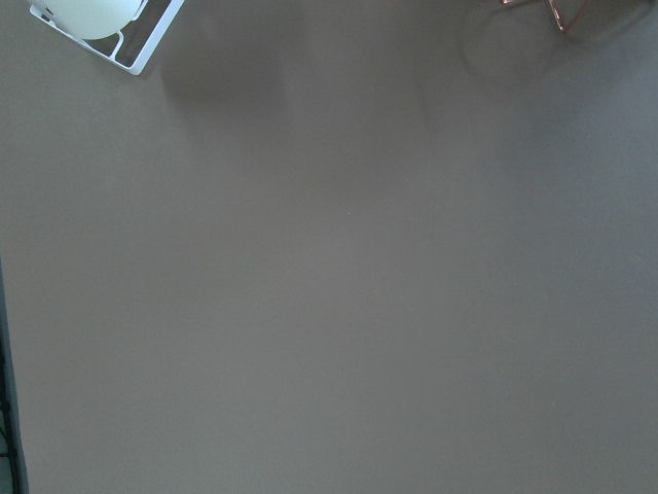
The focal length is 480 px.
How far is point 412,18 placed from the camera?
0.437 m

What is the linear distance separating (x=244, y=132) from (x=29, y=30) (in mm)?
257

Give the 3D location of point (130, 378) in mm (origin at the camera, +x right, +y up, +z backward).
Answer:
(-184, -118, -440)

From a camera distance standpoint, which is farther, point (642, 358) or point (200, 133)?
point (200, 133)

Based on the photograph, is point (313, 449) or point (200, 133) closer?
point (313, 449)

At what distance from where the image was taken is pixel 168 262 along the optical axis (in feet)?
1.462

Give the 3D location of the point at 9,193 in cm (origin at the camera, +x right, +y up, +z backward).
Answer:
(-31.6, 5.5, -47.2)

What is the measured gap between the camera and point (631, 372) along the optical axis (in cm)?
38.9

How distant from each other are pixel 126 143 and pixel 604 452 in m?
0.501

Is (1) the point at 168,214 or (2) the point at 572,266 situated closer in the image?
(2) the point at 572,266

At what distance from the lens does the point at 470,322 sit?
16.06 inches

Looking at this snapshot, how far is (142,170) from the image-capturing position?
0.457 meters

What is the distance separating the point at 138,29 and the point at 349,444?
0.436 m

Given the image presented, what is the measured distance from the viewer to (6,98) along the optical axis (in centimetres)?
48.1

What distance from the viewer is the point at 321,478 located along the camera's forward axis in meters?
0.411

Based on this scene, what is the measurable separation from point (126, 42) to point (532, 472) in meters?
0.535

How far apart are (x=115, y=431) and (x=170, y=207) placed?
212 mm

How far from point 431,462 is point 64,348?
1.148 ft

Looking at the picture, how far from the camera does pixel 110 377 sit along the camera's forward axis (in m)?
0.443

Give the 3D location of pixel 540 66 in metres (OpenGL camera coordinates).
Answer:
(0.185, 0.161, -0.419)

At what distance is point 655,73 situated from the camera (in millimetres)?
407
